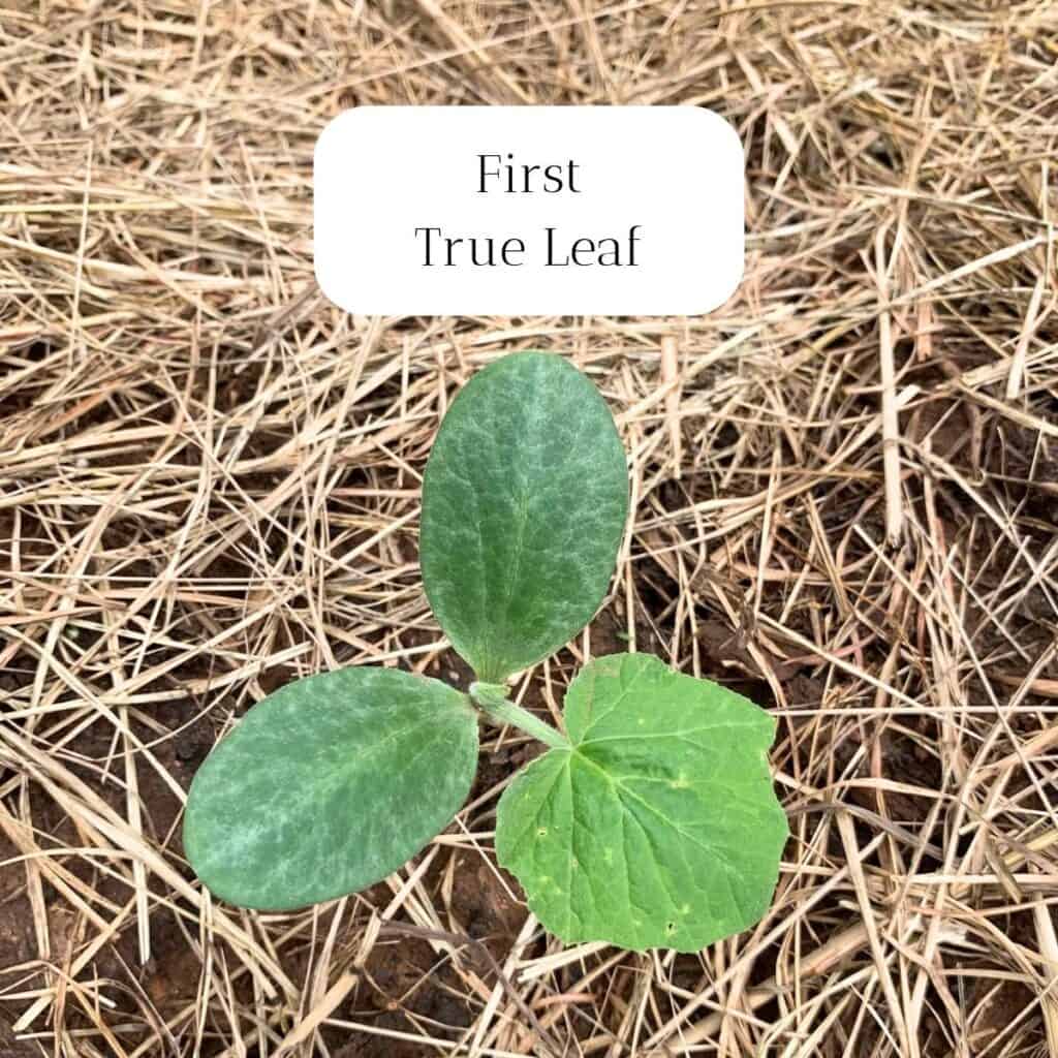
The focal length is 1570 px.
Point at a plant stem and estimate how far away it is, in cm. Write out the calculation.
Position in the image: (515, 714)
Edge pixels: (470, 687), (568, 748)
Apparent size = sqrt((568 - 470)**2 + (748 - 687)**2) = 115 px
Real size ~ 2.0 cm
Distance from the camera = focal length * real size / apparent size = 1570 * 2.0 / 115 = 27.3 cm
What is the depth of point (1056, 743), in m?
0.287
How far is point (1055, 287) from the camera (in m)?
0.323
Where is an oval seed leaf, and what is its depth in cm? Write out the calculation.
Position in the image: (522, 511)
Edge pixels: (496, 682), (543, 352)
Apparent size = sqrt((543 - 496)**2 + (682 - 352)**2) = 333 px
Real size ~ 5.6 cm
Distance from the camera = focal length * real size / apparent size = 1570 * 5.6 / 333 = 26.4 cm
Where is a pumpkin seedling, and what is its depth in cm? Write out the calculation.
Position in the image: (412, 742)
Edge pixels: (383, 877), (599, 395)
Apparent size = sqrt((599 - 383)**2 + (877 - 395)**2) = 528 px
Real size ~ 8.6 cm
Distance from the camera = focal length * real size / apparent size = 1570 * 8.6 / 528 = 25.6 cm
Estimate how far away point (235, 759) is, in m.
0.245
